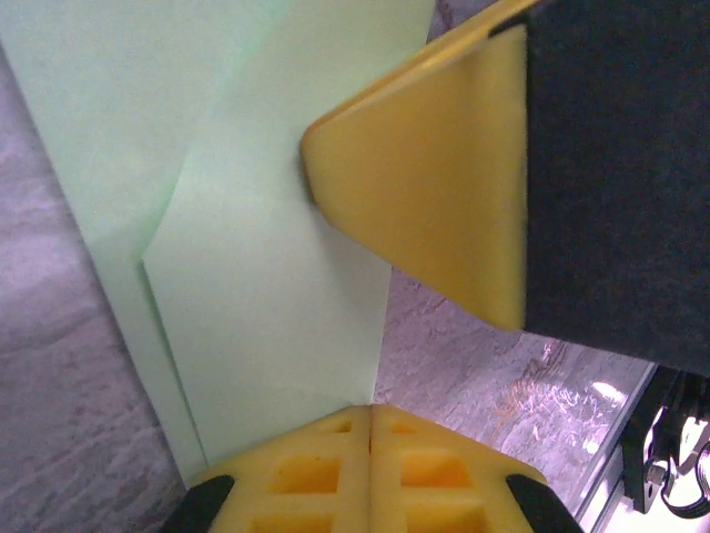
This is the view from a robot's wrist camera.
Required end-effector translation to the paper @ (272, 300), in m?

left 0.016, up 0.035, back 0.005

